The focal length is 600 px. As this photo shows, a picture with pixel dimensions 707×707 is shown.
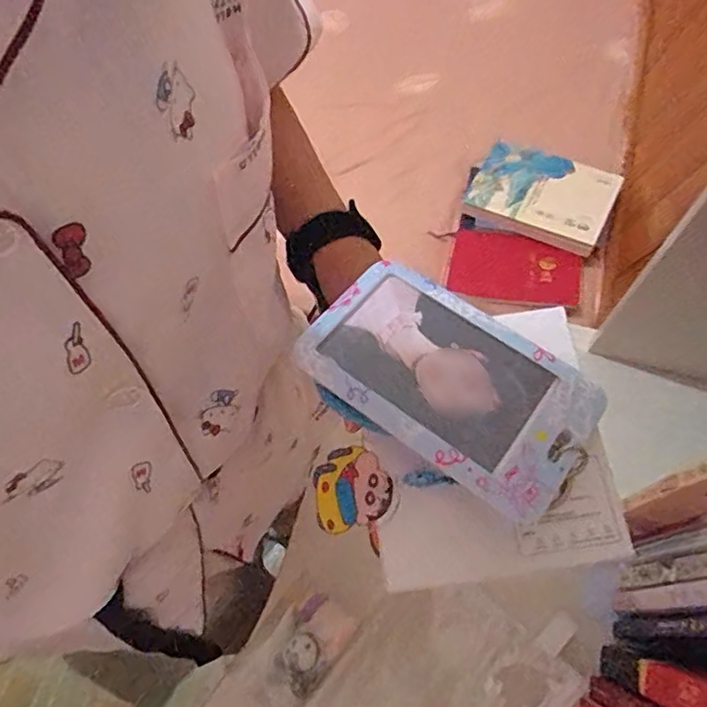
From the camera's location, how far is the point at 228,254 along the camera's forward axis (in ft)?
0.885

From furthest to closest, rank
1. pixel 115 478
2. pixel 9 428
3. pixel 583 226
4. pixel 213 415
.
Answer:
pixel 583 226 → pixel 213 415 → pixel 115 478 → pixel 9 428

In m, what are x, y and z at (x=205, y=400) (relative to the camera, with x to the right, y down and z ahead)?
(-0.075, 0.024, 0.306)

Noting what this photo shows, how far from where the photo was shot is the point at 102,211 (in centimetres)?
20.7

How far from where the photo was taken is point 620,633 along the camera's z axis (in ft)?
1.818

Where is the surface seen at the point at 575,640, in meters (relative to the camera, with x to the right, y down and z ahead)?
(0.212, 0.274, 0.574)

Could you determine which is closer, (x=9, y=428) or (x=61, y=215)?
(x=61, y=215)

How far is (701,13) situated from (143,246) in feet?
4.745

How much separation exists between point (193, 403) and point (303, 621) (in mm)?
348

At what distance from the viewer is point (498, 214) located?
3.451 feet

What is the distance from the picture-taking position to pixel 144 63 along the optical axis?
0.657 feet

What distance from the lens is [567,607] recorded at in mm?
585

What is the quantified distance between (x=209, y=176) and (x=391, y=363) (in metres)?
0.103

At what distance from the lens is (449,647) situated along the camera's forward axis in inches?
23.36

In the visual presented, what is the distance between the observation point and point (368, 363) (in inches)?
9.14

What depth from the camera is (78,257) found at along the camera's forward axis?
0.672 ft

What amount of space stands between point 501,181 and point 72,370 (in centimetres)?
97.2

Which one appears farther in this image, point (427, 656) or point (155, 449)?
point (427, 656)

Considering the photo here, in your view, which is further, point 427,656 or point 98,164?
point 427,656

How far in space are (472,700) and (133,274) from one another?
534mm

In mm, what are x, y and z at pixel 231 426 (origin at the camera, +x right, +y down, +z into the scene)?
(-66, 39, 325)

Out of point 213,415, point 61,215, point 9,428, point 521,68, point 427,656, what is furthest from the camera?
point 521,68

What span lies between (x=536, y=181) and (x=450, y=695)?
32.86 inches
